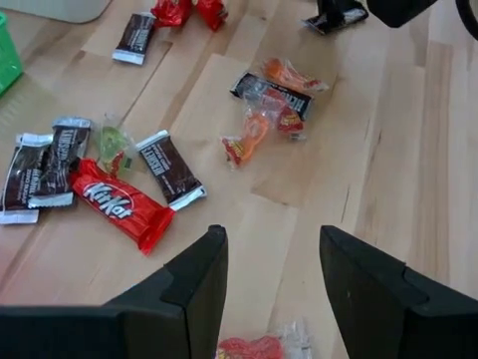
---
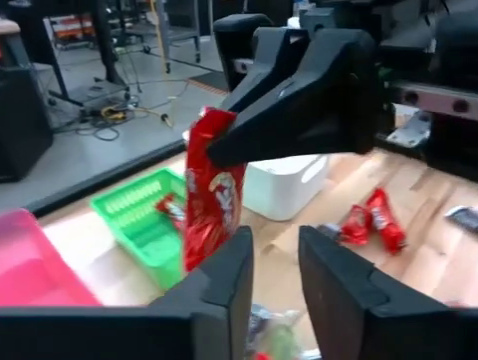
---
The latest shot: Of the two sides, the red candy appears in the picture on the right.
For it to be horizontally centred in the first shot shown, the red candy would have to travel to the right.
